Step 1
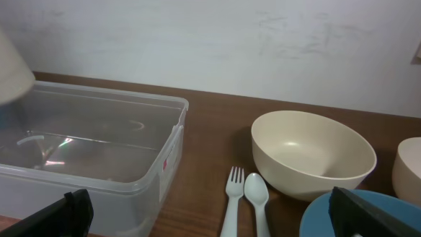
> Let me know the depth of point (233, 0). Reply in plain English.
Point (233, 0) appears at a camera distance of 52.3 cm.
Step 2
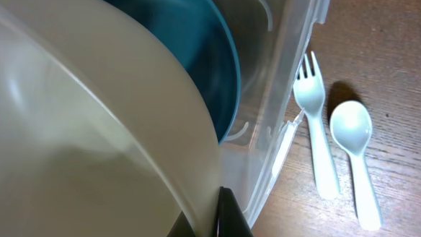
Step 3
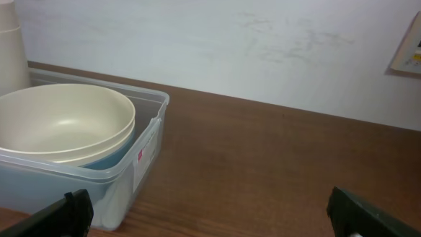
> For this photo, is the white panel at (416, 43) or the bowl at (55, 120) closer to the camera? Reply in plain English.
In this photo, of the white panel at (416, 43) and the bowl at (55, 120), the one closer to the camera is the bowl.
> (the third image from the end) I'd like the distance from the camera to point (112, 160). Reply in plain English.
Seen from the camera, point (112, 160) lies at a depth of 36.9 cm.
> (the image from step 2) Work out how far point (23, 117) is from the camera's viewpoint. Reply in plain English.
The camera is separated from point (23, 117) by 13.5 cm.
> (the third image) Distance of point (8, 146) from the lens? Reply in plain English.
Point (8, 146) lies at roughly 28.4 cm from the camera.
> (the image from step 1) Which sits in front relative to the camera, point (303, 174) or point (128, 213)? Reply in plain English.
Checking point (303, 174) against point (128, 213), the one with less depth is point (128, 213).
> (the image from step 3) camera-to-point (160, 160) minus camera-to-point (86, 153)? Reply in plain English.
Subtracting the depth of point (86, 153) from that of point (160, 160) gives 13.1 cm.
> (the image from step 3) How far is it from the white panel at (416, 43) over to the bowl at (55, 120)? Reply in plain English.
From the white panel at (416, 43) to the bowl at (55, 120) it is 70.9 cm.
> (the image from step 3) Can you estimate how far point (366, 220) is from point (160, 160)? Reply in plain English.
The actual distance between point (160, 160) and point (366, 220) is close to 32.6 cm.
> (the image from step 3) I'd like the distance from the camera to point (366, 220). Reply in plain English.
The distance between the lens and point (366, 220) is 7.4 cm.
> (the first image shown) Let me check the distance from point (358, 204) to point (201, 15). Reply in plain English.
The real-world distance between point (358, 204) and point (201, 15) is approximately 54.7 cm.
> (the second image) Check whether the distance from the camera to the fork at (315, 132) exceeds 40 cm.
no
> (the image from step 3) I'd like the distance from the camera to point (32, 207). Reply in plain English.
As far as I can tell, point (32, 207) is 25.3 cm from the camera.
